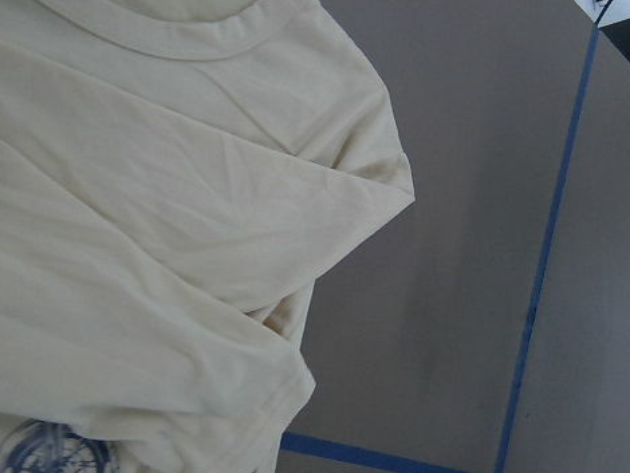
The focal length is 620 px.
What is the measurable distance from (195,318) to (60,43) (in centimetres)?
13.4

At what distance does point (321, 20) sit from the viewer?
1.174 feet

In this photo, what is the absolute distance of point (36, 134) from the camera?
0.891 ft

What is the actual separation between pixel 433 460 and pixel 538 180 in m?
0.23

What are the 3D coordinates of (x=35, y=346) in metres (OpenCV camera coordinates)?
(-0.113, 0.045, 0.258)

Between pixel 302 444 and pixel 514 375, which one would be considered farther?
pixel 514 375

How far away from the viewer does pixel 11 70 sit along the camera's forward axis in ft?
0.88

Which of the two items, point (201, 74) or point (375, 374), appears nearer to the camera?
point (201, 74)

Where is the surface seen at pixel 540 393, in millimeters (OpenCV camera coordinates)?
(178, 124, 479)

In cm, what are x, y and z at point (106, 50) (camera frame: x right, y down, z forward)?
(-9.5, -8.5, 29.4)

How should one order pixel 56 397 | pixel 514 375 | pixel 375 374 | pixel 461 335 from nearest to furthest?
pixel 56 397, pixel 375 374, pixel 461 335, pixel 514 375

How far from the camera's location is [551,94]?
0.50 metres

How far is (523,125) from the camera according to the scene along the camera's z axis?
1.560 feet

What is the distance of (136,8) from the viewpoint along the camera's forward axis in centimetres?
30.2

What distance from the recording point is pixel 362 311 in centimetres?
37.7

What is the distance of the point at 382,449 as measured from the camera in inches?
15.03

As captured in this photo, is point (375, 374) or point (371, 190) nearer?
point (371, 190)

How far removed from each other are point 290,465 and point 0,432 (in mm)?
148

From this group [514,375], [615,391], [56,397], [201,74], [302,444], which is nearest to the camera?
[56,397]

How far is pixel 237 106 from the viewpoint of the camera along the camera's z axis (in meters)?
0.33

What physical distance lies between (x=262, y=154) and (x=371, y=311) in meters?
0.12

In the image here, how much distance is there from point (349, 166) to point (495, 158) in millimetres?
148

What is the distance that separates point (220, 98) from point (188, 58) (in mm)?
24
